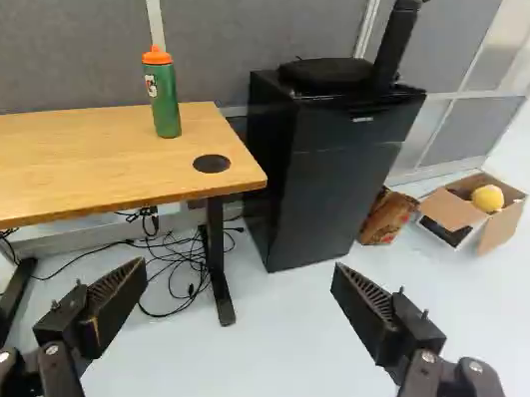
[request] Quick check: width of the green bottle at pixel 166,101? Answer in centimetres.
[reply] The green bottle at pixel 166,101 measures 7.6 cm across.
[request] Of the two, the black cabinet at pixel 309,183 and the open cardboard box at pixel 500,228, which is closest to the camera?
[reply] The nearer to the camera, of the black cabinet at pixel 309,183 and the open cardboard box at pixel 500,228, is the black cabinet.
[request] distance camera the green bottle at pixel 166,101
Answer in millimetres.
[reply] The distance between the lens and the green bottle at pixel 166,101 is 643 mm.
